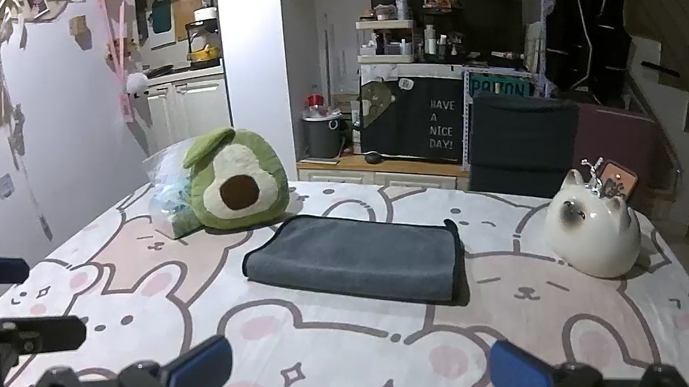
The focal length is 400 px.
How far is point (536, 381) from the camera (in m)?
0.098
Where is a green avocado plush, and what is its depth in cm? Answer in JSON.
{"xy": [238, 177], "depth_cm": 66.8}
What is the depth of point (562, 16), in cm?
158.7
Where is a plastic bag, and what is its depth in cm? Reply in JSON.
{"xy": [173, 216], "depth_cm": 65.8}
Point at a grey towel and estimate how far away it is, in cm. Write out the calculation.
Position in the image: (324, 255)
Opposite edges: (247, 254), (462, 261)
Size in the image = sqrt((462 - 247)**2 + (261 - 254)**2) = 215 px
Physical size ~ 30.8 cm
Distance from the camera = focal length * physical size / size in the image = 400 * 30.8 / 215 = 57.3 cm
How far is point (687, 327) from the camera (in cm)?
40.5
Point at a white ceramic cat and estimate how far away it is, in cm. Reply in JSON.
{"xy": [592, 231], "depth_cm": 50.4}
